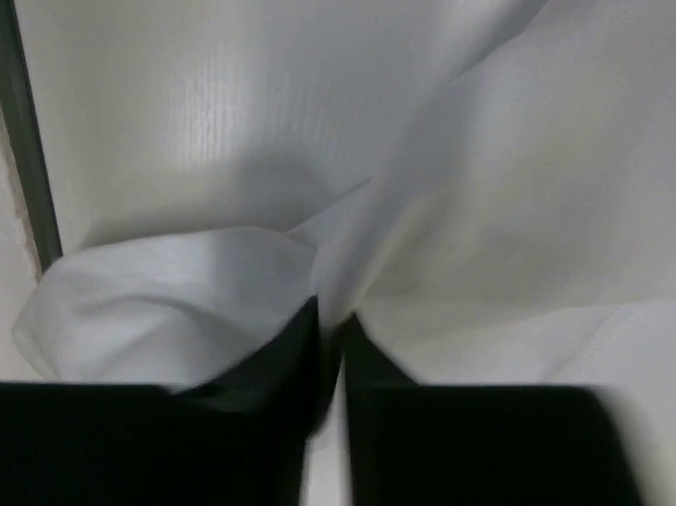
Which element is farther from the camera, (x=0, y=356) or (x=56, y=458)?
(x=0, y=356)

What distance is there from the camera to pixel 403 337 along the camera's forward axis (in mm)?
214

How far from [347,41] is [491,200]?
77mm

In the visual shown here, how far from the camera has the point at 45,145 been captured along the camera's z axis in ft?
0.618

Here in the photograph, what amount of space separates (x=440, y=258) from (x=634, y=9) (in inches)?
4.07

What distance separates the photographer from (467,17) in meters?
0.142

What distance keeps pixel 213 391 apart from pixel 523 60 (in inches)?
5.39

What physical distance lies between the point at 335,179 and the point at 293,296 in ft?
0.163

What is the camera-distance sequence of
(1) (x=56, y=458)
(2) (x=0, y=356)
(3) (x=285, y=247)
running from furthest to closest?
1. (2) (x=0, y=356)
2. (3) (x=285, y=247)
3. (1) (x=56, y=458)

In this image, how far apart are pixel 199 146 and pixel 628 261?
0.586ft

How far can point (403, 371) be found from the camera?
8.7 cm

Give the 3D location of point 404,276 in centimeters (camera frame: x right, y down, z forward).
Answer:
(2.8, 1.0, 19.2)

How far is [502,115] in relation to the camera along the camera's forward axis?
0.154 metres

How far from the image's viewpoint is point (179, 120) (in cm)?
17.4

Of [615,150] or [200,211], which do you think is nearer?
[615,150]

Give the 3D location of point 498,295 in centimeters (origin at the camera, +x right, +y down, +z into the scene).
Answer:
(6.9, 1.8, 19.4)

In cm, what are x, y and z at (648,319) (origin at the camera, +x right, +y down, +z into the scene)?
(13.7, 2.9, 19.6)

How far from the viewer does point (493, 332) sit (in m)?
0.210

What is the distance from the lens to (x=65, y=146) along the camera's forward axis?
0.615ft

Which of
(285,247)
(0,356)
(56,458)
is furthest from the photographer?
(0,356)

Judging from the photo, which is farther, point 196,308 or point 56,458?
point 196,308

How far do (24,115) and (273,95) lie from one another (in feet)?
0.338

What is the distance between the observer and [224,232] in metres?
0.186
